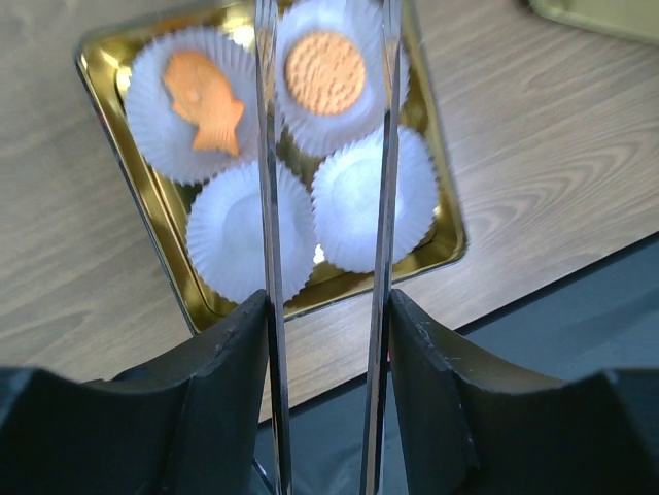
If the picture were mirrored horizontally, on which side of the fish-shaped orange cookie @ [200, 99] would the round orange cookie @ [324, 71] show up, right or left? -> left
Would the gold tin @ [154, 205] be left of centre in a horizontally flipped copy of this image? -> no
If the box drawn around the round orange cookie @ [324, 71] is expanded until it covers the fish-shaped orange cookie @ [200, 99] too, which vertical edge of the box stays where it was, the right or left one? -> right
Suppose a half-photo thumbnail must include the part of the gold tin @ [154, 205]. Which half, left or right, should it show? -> left
